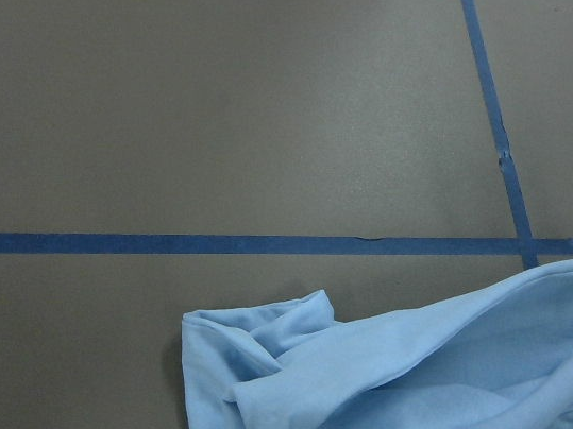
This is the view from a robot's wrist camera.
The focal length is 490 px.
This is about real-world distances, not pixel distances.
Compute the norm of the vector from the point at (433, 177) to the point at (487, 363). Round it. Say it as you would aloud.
eleven centimetres
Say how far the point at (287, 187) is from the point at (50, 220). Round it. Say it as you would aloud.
twelve centimetres
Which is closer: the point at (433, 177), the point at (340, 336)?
the point at (340, 336)
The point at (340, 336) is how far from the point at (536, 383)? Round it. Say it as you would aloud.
ten centimetres
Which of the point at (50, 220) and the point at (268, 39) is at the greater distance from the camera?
the point at (268, 39)
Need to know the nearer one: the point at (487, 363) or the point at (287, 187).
the point at (487, 363)
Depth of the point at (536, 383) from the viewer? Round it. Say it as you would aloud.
twenty-four centimetres
